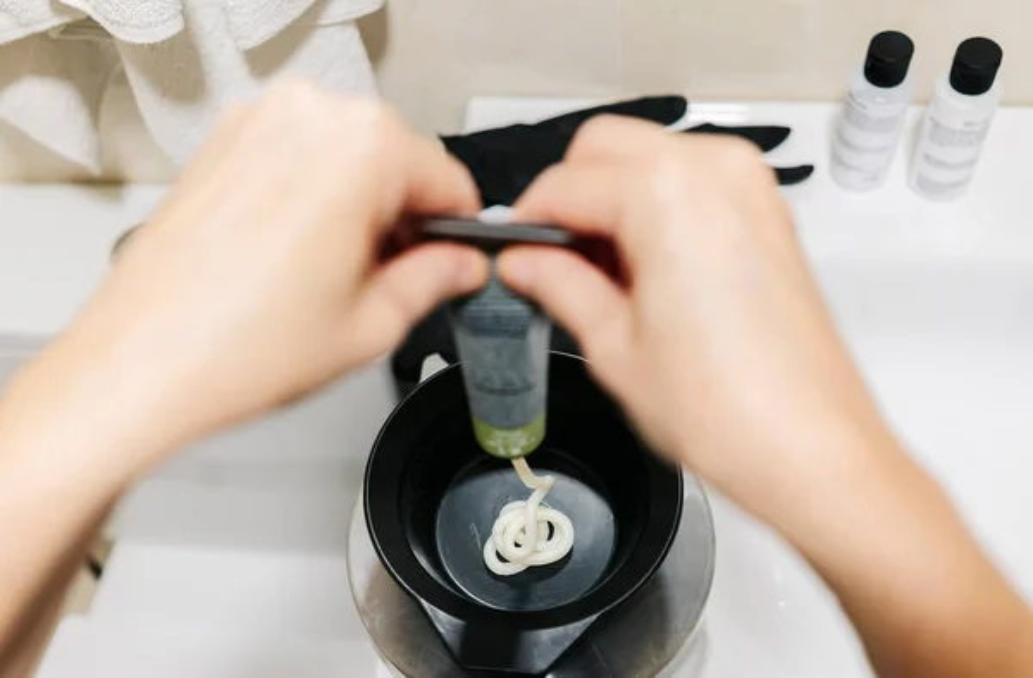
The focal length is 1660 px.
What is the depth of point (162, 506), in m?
1.049
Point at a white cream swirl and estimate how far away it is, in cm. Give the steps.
Position in the image: (527, 529)
Edge pixels: (510, 575), (548, 475)
Apparent span = sqrt((548 - 510)^2 + (575 - 475)^2) = 107 px
Real span ≈ 5.0 cm
Depth = focal length * real span / apparent span = 1660 * 5.0 / 107 = 77.6 cm
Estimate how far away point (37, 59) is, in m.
0.859
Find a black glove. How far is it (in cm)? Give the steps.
Position in the image: (555, 135)
Edge pixels: (455, 155), (785, 128)
Apparent span = sqrt((785 - 455)^2 + (155 - 128)^2) = 331 px
Real span ≈ 18.1 cm
Depth = focal length * real span / apparent span = 1660 * 18.1 / 331 = 90.8 cm
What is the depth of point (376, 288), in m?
0.641
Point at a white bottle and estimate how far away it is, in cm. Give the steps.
Position in the image: (958, 123)
Edge pixels: (930, 198), (985, 38)
Apparent span = sqrt((985 - 930)^2 + (198 - 38)^2) = 169 px
Real span ≈ 8.9 cm
Depth = focal length * real span / apparent span = 1660 * 8.9 / 169 = 87.4 cm
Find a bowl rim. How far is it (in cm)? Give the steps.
Position in the image: (522, 620)
Edge pixels: (367, 527), (667, 551)
Apparent span = sqrt((667 - 367)^2 + (551 - 527)^2) = 301 px
Real span ≈ 13.1 cm
Depth = focal length * real span / apparent span = 1660 * 13.1 / 301 = 72.2 cm
